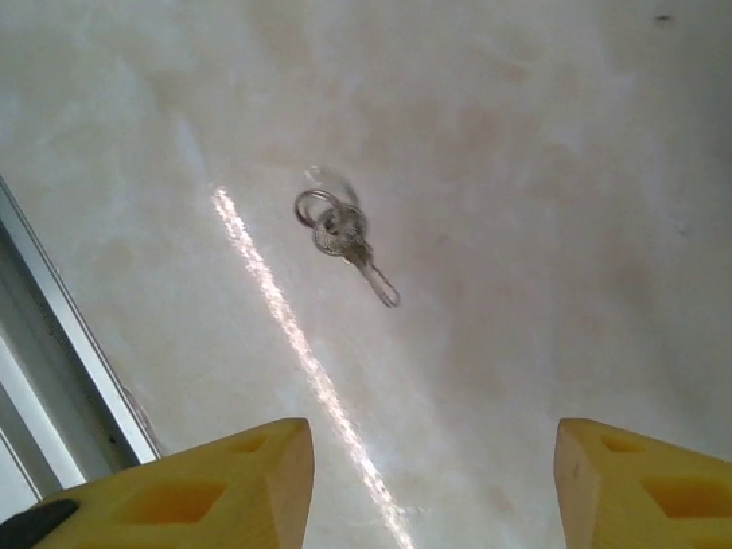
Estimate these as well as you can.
### How far are the tips of the gripper jaws from the metal rail at (54,347)? Answer in centimetres.
14.2 cm

